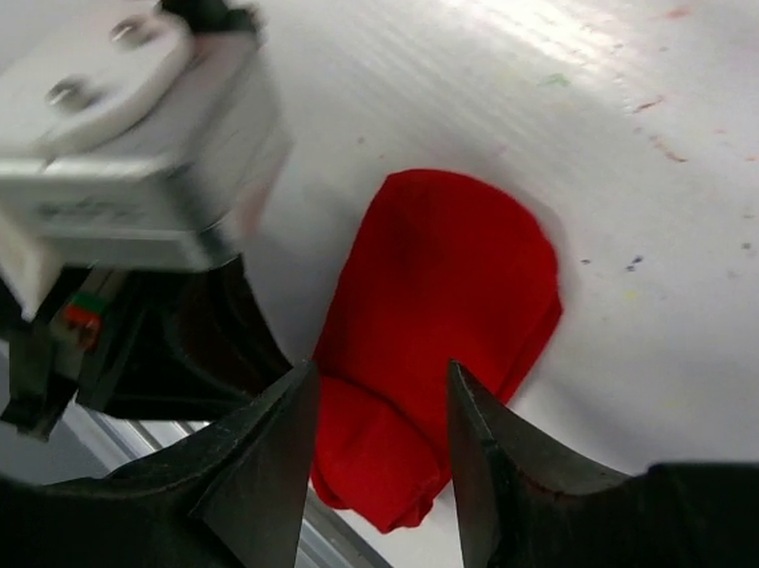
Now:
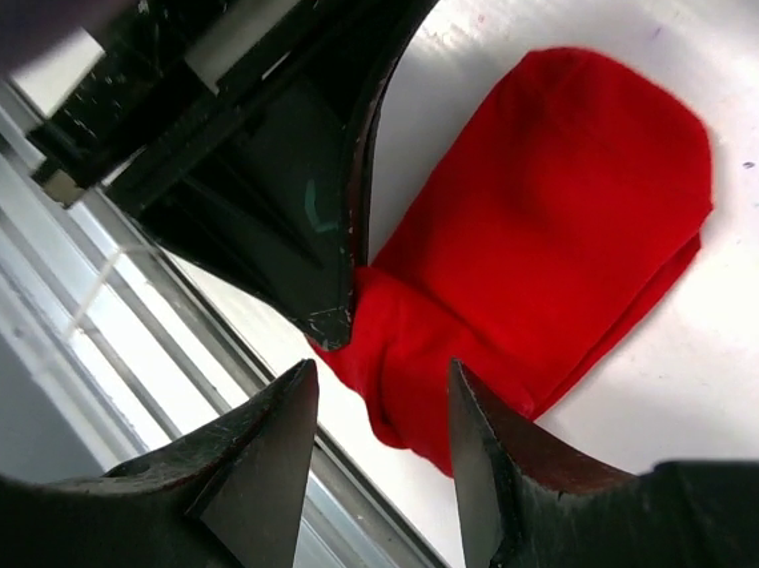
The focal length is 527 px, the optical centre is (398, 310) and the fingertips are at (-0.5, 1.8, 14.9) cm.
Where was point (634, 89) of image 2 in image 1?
[477, 193]
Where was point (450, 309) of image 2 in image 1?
[372, 390]
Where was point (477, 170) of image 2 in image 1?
[368, 274]
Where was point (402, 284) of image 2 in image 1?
[331, 378]
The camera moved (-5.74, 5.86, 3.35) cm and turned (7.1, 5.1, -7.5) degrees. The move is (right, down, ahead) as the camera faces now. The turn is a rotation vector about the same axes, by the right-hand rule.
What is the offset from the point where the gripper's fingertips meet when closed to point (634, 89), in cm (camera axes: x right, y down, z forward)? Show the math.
In image 1: (477, 193)
Lens distortion: small
Corrected for the turn = (477, 193) rotated by (-7.1, -5.1, 7.5) degrees = (439, 269)
Parallax in x = 439 − 634 = -195 px
Pixels from centre = 439 − 398 = 41 px
Depth = (focal length × move right − pixels from centre × move ahead) ÷ parallax = (527 × (-5.74) − 41 × 3.35) ÷ (-195) = (-3024.98 − 137.35) ÷ (-195) = -3162.33 ÷ (-195) = 16.2 cm
Right of the camera = (x − centre x) × depth ÷ focal length = (634 − 398) × 16.2 ÷ 527 = 7.3 cm
Down from the camera = (y − centre y) × depth ÷ focal length = (89 − 310) × 16.2 ÷ 527 = -6.8 cm
From the fingertips = (right, down, depth) − fingertips = (7.3, -6.8, 16.2) − (-0.5, 1.8, 14.9) = (7.8, -8.6, 1.3) cm
Is that point where the fingertips would close? no
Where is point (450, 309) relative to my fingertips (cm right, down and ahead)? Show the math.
In image 1: (372, 390)
Lens distortion: small
Corrected for the turn = (372, 390) rotated by (-7.1, -5.1, 7.5) degrees = (308, 452)
Parallax in y = 452 − 309 = 143 px
Pixels from centre = 452 − 310 = 142 px
Depth = (focal length × move down − pixels from centre × move ahead) ÷ parallax = (527 × 5.86 − 142 × 3.35) ÷ 143 = (3088.22 − 475.7) ÷ 143 = 2612.52 ÷ 143 = 18.3 cm
Right of the camera = (x − centre x) × depth ÷ focal length = (450 − 398) × 18.3 ÷ 527 = 1.8 cm
Down from the camera = (y − centre y) × depth ÷ focal length = (309 − 310) × 18.3 ÷ 527 = 0.0 cm
From the fingertips = (right, down, depth) − fingertips = (1.8, 0.0, 18.3) − (-0.5, 1.8, 14.9) = (2.3, -1.8, 3.4) cm
Is that point where the fingertips would close? no
